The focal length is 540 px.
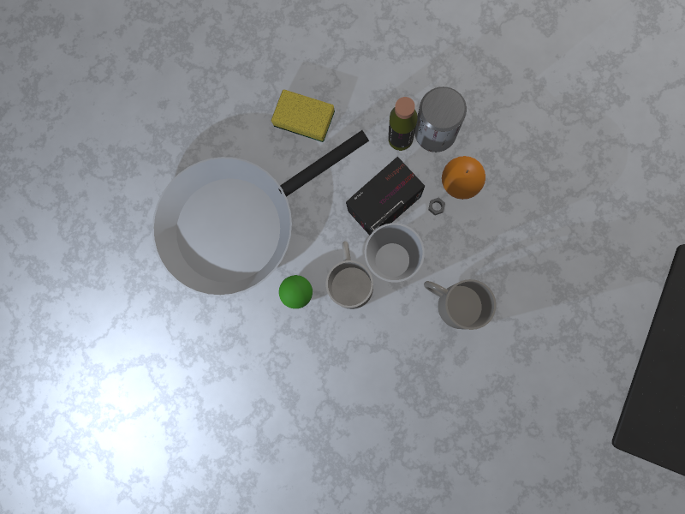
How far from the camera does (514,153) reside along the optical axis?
3.078 ft

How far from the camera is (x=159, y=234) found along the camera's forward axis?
36.33 inches

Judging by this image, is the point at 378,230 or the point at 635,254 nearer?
the point at 378,230

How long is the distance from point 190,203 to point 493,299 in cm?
54.5

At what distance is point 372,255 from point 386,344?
154 mm

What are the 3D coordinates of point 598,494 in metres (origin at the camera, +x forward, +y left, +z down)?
(0.861, -0.410, 0.381)

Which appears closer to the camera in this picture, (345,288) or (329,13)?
(345,288)

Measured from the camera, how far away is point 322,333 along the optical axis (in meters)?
0.920

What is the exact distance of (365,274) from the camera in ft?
3.031

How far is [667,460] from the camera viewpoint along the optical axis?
85.0 centimetres

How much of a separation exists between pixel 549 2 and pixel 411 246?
0.520 m

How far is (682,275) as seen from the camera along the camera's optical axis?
0.884 meters

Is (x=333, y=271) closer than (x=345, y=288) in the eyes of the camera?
Yes

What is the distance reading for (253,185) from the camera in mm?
956

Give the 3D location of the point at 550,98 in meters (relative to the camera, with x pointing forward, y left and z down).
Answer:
(0.946, -0.367, -0.278)

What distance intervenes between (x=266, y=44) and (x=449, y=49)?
0.335m

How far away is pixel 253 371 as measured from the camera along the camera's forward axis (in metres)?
0.919
